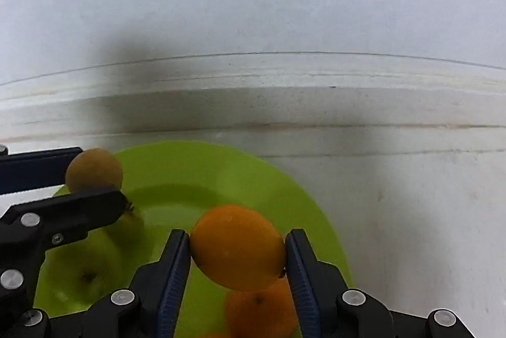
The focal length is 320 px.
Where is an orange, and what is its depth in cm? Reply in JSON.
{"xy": [237, 247], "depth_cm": 11.1}
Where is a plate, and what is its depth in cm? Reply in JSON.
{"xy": [174, 180], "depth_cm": 21.8}
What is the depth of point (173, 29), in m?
0.21
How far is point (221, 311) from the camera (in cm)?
17.1
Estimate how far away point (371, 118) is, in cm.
25.1
